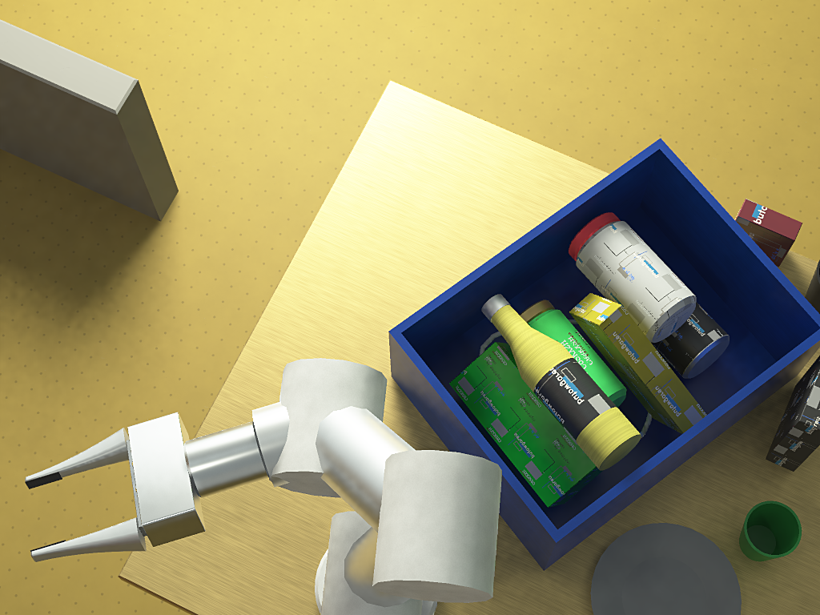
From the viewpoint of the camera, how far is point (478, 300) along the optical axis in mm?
1774

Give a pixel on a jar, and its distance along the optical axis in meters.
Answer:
(632, 276), 1.720 meters

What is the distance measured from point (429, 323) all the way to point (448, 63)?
109.5 centimetres

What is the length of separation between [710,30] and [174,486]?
5.297 feet

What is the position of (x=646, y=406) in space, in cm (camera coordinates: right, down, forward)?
(28.4, 11.9, 178.9)

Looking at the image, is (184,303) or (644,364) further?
(184,303)

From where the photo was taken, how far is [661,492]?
1.783 meters

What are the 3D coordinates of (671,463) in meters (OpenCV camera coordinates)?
(0.299, 0.178, 1.702)

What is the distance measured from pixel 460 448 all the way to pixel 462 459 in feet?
1.277

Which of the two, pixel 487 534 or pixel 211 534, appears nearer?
pixel 487 534

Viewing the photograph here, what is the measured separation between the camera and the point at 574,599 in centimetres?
174.0

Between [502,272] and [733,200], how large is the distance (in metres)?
0.994

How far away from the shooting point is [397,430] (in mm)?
1811

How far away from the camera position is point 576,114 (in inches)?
105.23

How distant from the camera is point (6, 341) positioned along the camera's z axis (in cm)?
253.2

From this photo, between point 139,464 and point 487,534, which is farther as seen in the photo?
point 139,464

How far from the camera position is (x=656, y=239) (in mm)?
1892

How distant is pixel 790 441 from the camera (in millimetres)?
1704
